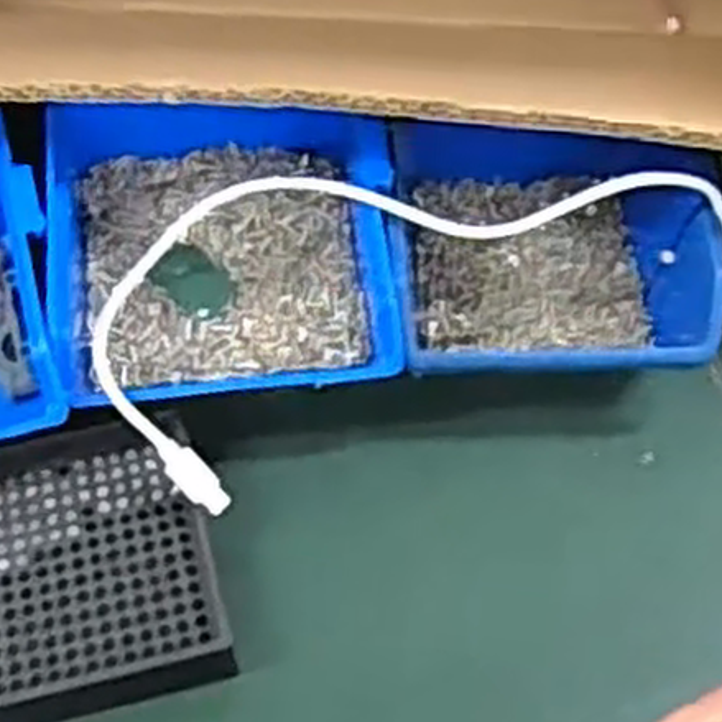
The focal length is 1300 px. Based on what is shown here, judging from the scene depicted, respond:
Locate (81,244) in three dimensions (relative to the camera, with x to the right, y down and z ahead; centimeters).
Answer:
(-10.5, -4.4, 48.5)

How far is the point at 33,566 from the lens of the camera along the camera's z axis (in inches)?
16.95

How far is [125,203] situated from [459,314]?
135 mm

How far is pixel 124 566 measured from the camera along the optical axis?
0.43 m

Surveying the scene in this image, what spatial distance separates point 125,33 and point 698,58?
8.84 inches

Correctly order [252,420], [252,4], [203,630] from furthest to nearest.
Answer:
[252,4], [252,420], [203,630]

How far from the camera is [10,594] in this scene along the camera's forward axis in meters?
0.43

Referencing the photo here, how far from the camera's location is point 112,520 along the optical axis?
438mm

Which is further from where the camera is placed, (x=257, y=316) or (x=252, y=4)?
(x=252, y=4)

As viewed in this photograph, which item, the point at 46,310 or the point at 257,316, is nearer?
the point at 46,310

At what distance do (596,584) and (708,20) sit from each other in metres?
0.23

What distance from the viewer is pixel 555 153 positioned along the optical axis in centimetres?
52.8

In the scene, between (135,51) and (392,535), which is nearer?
(392,535)

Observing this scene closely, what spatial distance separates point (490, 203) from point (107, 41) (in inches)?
6.57

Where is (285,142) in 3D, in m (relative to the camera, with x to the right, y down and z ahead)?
(-0.030, -0.087, 0.512)

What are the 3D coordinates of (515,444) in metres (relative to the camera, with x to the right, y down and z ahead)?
(0.055, 0.030, 0.472)

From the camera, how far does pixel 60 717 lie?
412 millimetres

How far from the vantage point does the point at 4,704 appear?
1.352ft

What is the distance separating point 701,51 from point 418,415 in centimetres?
17.7

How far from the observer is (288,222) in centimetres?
49.6

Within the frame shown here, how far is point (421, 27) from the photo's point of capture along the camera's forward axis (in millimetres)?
523

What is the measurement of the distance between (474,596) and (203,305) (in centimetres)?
14.4

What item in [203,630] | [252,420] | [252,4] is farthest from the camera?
[252,4]
